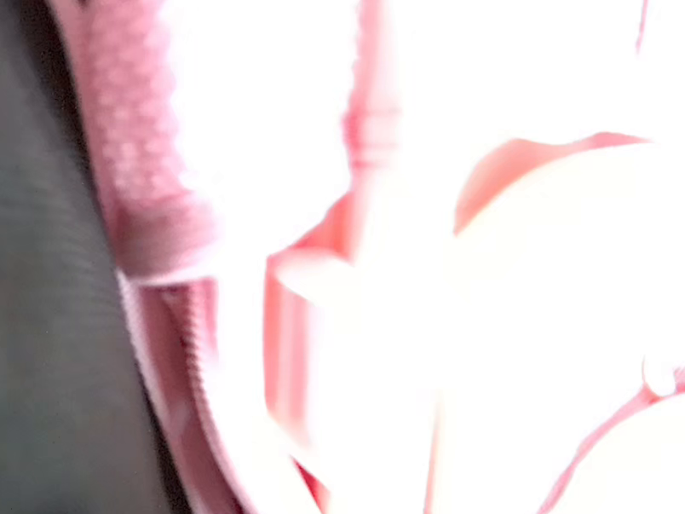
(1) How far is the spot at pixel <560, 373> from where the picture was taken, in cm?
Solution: 16.7
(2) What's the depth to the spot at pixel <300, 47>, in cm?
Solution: 6.7
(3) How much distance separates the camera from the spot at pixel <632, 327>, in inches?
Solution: 7.7
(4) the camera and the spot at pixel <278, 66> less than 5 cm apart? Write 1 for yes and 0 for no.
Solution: 0
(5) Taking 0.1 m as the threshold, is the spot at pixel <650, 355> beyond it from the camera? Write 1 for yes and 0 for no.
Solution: 1
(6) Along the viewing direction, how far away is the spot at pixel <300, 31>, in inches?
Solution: 2.6
